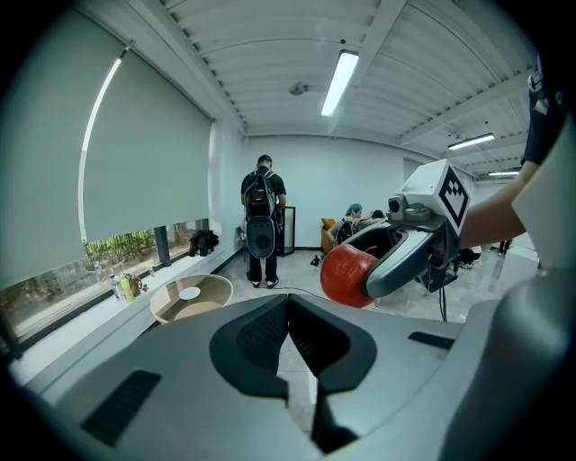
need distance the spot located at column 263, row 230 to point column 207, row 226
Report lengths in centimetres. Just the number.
135
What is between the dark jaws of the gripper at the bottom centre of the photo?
Nothing is between those jaws; they are empty.
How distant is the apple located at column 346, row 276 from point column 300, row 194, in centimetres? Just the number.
325
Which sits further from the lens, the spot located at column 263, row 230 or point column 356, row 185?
point column 356, row 185
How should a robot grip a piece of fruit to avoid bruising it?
Gently, with light, even pressure
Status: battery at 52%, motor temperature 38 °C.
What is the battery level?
52%
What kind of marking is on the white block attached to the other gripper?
A black-and-white square fiducial marker
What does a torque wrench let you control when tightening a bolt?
It lets you control how much turning force is applied to the bolt.
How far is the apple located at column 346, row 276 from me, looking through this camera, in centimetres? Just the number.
12
